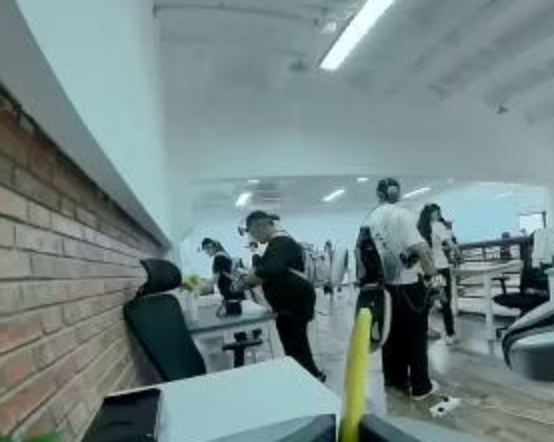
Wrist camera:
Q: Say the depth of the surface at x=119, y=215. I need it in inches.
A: Maybe 59.9 in.
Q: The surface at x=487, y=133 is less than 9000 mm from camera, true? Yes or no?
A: Yes.
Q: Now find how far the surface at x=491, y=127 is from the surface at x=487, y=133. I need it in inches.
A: Straight line: 5.9 in.
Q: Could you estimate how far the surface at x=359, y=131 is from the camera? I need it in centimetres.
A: The surface at x=359, y=131 sits about 389.2 cm away.
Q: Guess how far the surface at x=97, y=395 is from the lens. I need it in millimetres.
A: Depth: 768 mm.
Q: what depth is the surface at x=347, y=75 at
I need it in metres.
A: Estimated at 3.700 m.
